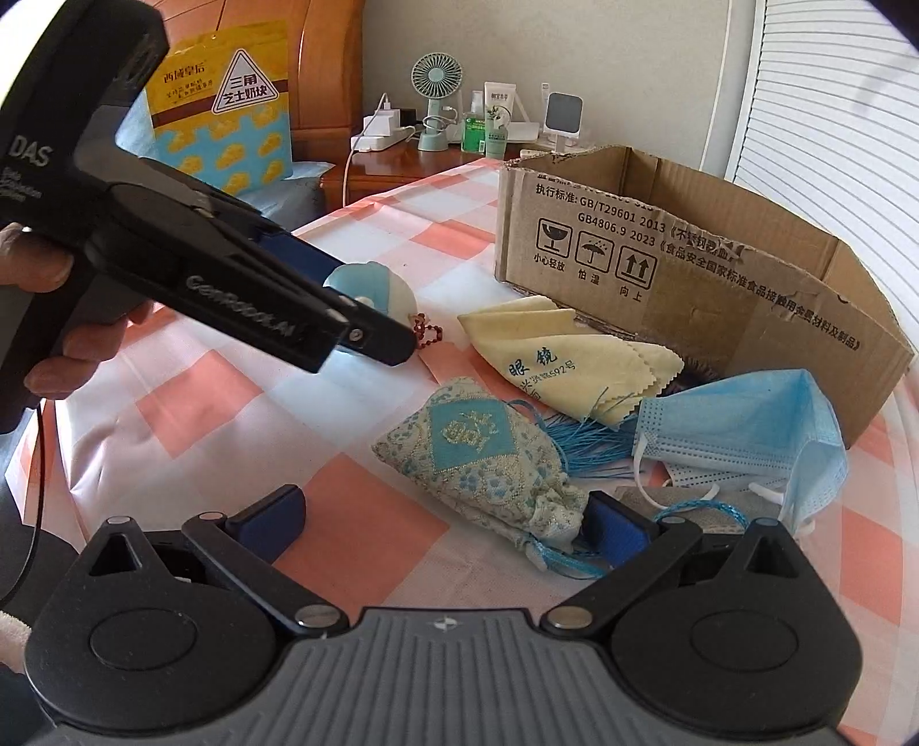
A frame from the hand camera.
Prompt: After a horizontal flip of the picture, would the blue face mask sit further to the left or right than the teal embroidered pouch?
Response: left

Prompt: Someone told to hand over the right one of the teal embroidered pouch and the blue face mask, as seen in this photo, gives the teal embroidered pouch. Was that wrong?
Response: yes

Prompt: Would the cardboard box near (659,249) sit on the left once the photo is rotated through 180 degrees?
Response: yes

